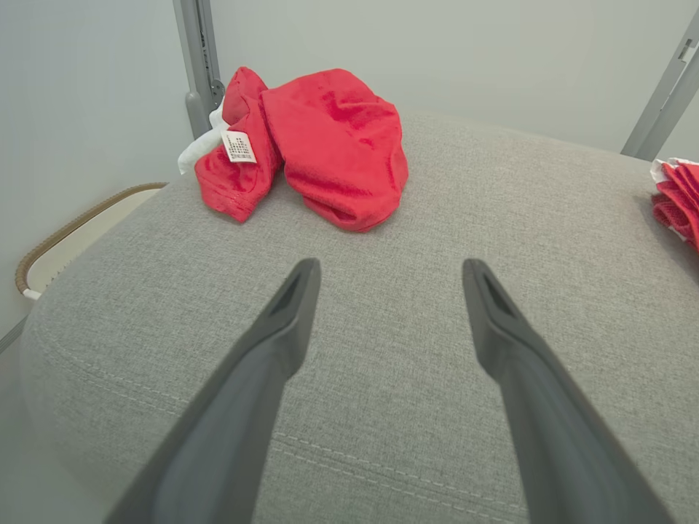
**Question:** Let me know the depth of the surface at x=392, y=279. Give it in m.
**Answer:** about 0.251 meters

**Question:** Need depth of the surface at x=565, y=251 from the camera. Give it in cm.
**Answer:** about 27.4 centimeters

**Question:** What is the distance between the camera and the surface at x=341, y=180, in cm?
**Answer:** about 28.1 centimeters

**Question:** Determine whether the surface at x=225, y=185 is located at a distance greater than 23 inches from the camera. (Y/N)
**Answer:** N

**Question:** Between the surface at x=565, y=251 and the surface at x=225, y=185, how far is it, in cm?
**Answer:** about 28.1 centimeters

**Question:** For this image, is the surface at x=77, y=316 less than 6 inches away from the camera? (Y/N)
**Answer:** N

